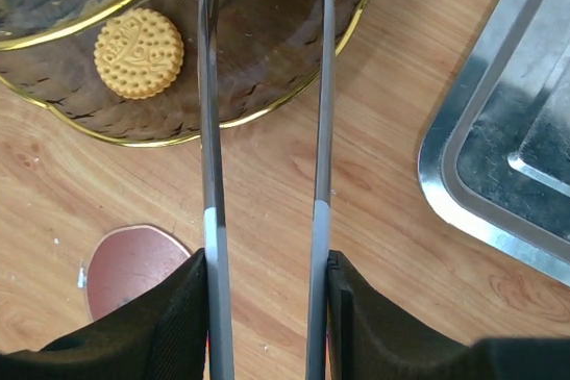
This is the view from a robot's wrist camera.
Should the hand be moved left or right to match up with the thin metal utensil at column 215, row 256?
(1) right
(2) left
(2)
